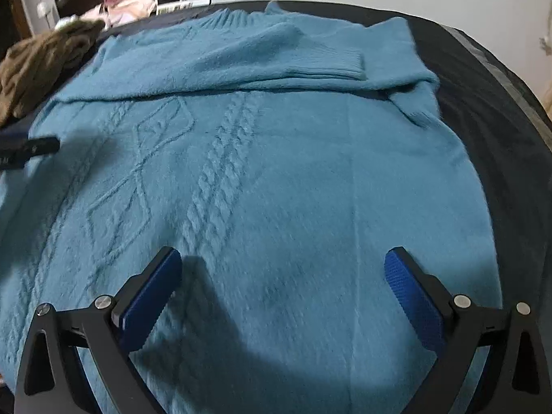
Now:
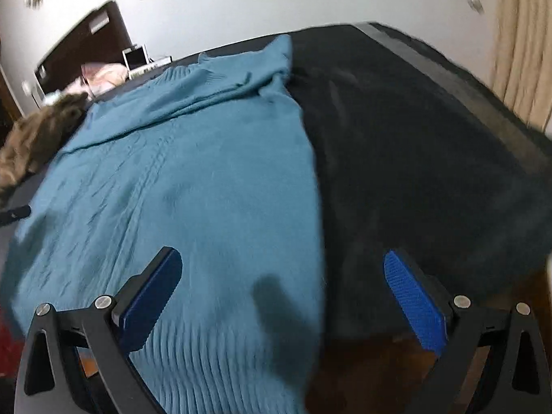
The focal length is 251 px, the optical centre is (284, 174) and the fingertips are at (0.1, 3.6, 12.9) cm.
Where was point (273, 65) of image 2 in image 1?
[405, 61]
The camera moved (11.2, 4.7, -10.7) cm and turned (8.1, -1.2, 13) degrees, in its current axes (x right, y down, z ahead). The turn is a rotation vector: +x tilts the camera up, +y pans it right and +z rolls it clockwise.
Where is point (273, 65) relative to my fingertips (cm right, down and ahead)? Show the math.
In image 1: (405, 61)
Lens distortion: too large to triangulate
Depth by eye: about 32.2 cm
Right of the camera: about -1.6 cm
Down from the camera: about -15.1 cm
Offset = (right, down, depth) - fingertips = (-1.6, -15.1, 32.2) - (0.1, 3.6, 12.9) = (-1.7, -18.7, 19.3) cm
Between the fingers? no
